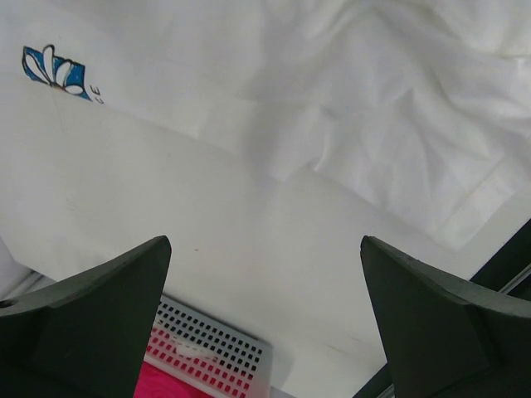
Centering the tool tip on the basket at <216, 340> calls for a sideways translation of seven centimetres to the left.
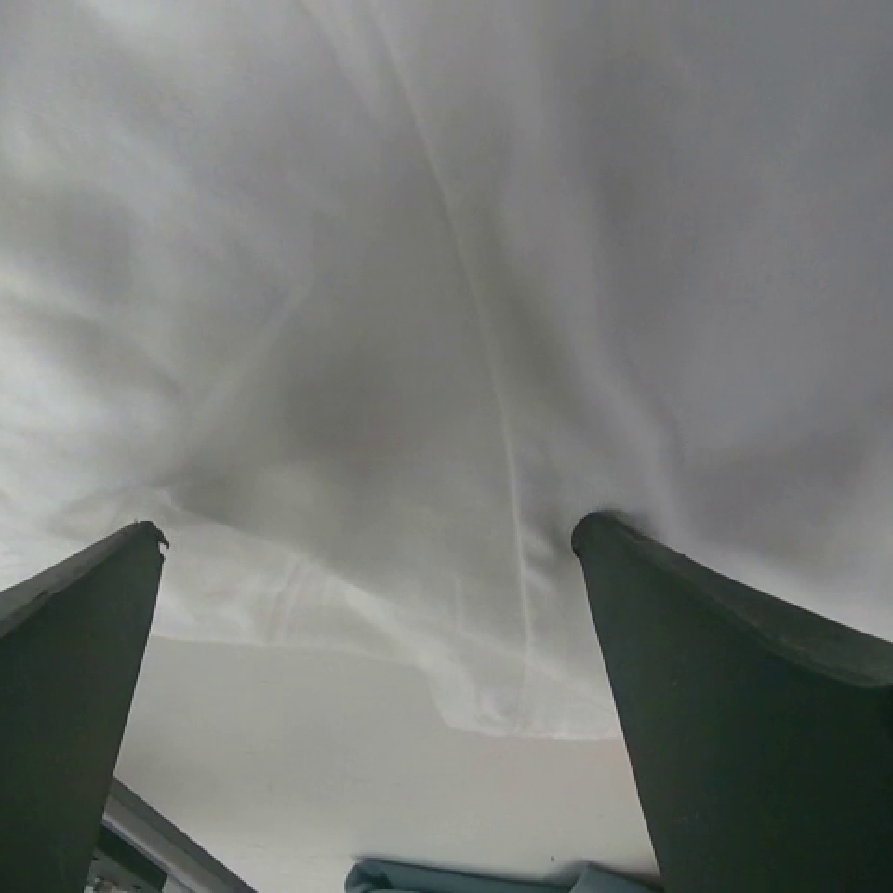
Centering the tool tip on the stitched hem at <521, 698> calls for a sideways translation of four centimetres to the right.
